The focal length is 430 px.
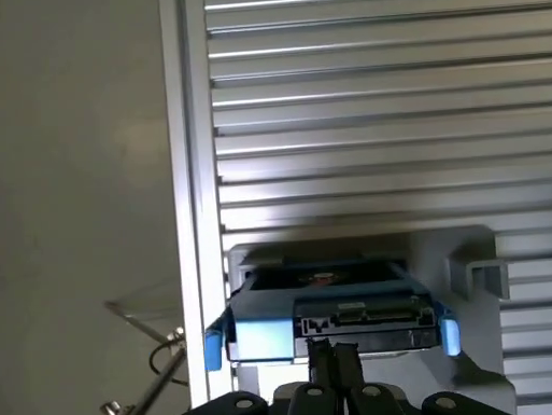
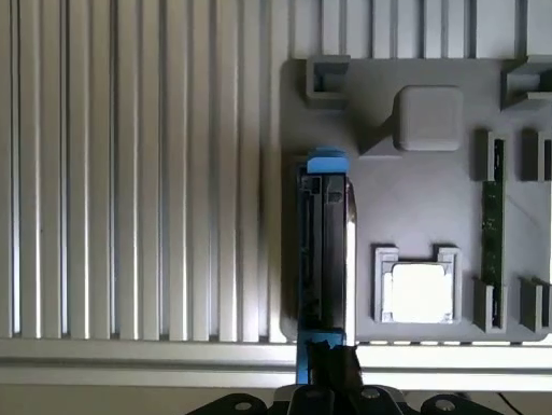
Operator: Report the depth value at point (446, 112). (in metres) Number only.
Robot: 0.18
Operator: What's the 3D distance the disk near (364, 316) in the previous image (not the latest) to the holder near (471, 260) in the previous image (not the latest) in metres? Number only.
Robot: 0.15
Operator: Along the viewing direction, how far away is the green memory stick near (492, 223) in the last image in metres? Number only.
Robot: 0.30
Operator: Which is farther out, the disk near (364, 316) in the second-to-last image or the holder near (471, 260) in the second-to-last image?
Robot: holder
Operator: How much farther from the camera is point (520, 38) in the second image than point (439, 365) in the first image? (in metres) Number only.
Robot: 0.06
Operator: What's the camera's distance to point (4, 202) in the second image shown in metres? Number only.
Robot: 0.35
